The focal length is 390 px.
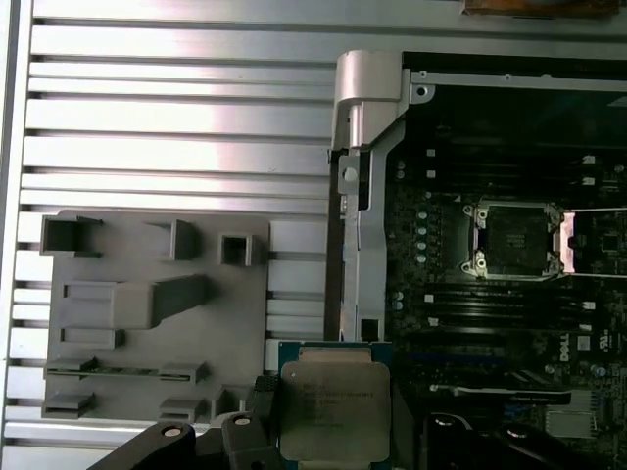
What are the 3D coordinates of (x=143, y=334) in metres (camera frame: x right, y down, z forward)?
(-0.168, 0.095, 0.386)

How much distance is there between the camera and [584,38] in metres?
0.400

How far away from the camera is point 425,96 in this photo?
22.9 centimetres

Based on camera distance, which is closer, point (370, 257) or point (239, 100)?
point (370, 257)

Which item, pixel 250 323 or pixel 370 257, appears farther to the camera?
pixel 250 323

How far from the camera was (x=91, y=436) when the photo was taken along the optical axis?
1.275 ft

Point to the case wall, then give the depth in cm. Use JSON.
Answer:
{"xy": [358, 196], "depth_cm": 24.1}

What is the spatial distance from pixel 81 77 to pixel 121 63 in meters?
0.045

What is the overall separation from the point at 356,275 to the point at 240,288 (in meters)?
0.183

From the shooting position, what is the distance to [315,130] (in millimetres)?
400

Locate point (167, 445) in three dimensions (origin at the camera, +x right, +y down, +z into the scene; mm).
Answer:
(-35, 50, 94)

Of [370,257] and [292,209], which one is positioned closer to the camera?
[370,257]

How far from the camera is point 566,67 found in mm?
226

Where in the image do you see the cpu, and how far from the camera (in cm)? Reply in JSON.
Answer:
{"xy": [333, 401], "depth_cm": 14.9}

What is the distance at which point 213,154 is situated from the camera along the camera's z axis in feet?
1.314

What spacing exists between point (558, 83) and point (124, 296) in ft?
0.971

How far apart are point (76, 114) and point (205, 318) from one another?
25.4 cm

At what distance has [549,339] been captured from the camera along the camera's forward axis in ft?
1.203

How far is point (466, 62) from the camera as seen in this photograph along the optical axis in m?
0.227
